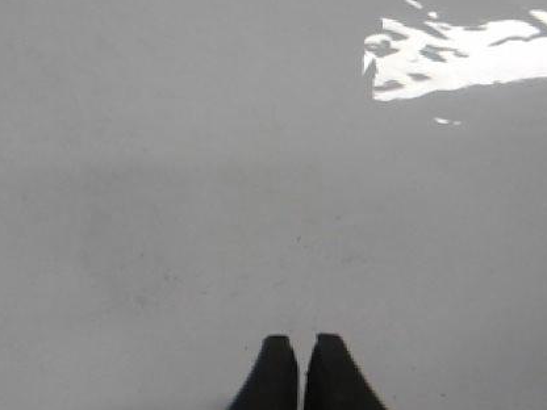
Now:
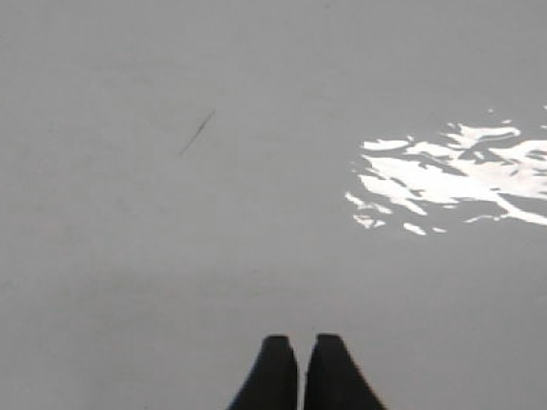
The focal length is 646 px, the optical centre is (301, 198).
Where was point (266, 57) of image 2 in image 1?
out of view
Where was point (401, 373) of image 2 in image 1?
[417, 212]
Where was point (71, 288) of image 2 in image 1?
[53, 134]
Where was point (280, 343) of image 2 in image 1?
on the gripper
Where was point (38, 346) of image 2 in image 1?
[22, 196]
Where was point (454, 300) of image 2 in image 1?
[477, 132]
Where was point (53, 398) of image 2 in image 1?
[42, 249]
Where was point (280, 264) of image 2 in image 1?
[281, 101]
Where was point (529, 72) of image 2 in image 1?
out of view
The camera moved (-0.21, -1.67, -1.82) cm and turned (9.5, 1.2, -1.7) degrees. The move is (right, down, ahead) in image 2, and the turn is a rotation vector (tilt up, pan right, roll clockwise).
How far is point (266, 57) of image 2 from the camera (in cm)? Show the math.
Same point in image 1: out of view, so can't triangulate
Depth by eye: about 21.1 cm
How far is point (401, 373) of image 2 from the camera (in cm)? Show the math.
Same point in image 1: (417, 212)
Lens distortion: small
With the camera's turn undone = (417, 212) rotated by (-9.5, -1.2, 1.7) degrees = (403, 324)
Shift in y = 324 - 373 = -49 px
Pixels from centre = 324 - 198 = 126 px
Depth = (focal length * move down - pixels from centre * move ahead) / shift = (646 * (-1.67) - 126 * (-1.82)) / (-49) = (-1078.82 - (-229.32)) / (-49) = -849.5 / (-49) = 17.3 cm
